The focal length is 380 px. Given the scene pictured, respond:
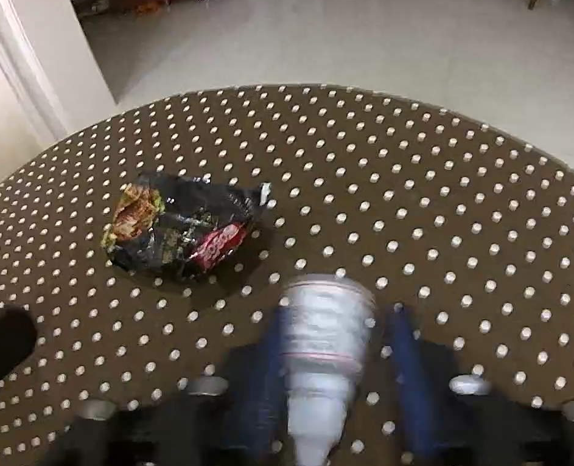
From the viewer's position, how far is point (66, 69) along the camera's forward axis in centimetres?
132.4

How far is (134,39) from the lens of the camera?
232.2 cm

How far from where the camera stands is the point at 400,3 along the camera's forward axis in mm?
1956

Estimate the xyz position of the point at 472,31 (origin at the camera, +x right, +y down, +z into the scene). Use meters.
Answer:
(0.980, -1.113, 1.656)

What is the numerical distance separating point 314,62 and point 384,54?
1.096 feet

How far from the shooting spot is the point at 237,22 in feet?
6.84

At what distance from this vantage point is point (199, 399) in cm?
8.2

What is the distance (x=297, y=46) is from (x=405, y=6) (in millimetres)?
816

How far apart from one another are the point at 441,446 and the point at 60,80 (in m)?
1.77

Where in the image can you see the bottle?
(322, 350)

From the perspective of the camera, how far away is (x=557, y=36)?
1566mm

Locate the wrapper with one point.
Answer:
[187,229]

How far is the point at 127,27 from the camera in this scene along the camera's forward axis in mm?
2558

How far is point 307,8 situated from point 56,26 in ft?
5.00

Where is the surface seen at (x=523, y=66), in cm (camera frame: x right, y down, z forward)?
(111.2, -81.0, 140.8)

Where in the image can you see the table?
[519, 236]

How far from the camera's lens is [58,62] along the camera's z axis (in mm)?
1276
